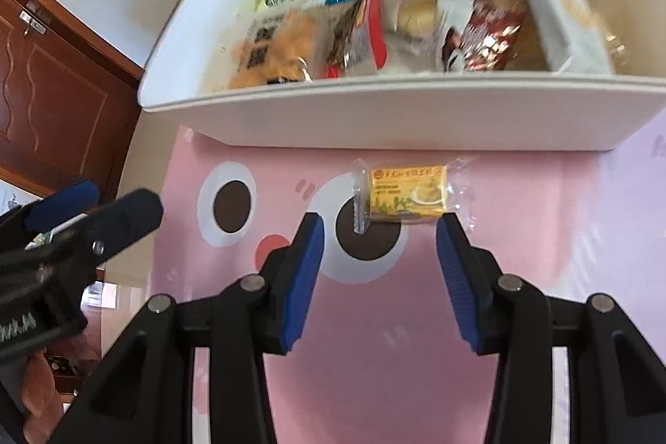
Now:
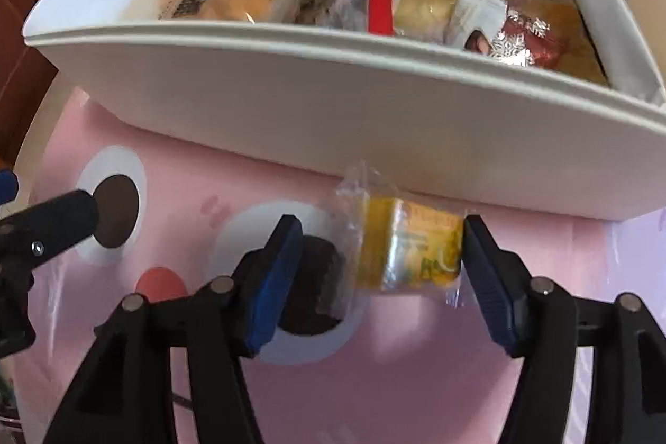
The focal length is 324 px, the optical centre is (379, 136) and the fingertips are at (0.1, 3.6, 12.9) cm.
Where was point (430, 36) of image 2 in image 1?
[422, 39]
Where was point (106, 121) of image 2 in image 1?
[214, 146]
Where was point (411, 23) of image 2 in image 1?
[408, 32]
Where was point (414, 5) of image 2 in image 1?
[407, 19]
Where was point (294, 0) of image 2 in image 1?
[329, 30]
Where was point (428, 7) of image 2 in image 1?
[416, 19]
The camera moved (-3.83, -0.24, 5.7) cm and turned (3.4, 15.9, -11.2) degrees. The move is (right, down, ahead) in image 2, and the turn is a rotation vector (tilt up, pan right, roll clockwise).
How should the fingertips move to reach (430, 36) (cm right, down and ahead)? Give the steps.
In image 1: (422, 39)
Lens distortion: small
Corrected for the turn = (422, 39) rotated by (-3.4, -15.9, 11.2) degrees = (348, 61)
Parallax in x = 348 − 430 = -82 px
Pixels from centre = 348 − 379 = -31 px
Depth = (focal length × move right − pixels from centre × move ahead) / parallax = (324 × (-3.83) − (-31) × 5.7) / (-82) = (-1240.92 − (-176.7)) / (-82) = -1064.22 / (-82) = 13.0 cm
Right of the camera ≈ 2.1 cm
Down from the camera ≈ -4.2 cm
Offset = (right, down, depth) − fingertips = (2.1, -4.2, 13.0) − (0.1, 3.6, 12.9) = (2.0, -7.8, 0.1) cm
Between the fingers? no
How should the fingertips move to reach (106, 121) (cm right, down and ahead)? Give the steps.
In image 1: (214, 146)
Lens distortion: too large to triangulate
Depth ≈ 14.7 cm
Right of the camera ≈ -16.9 cm
Down from the camera ≈ -0.9 cm
Offset = (right, down, depth) − fingertips = (-16.9, -0.9, 14.7) − (0.1, 3.6, 12.9) = (-17.0, -4.5, 1.8) cm
Between the fingers? no
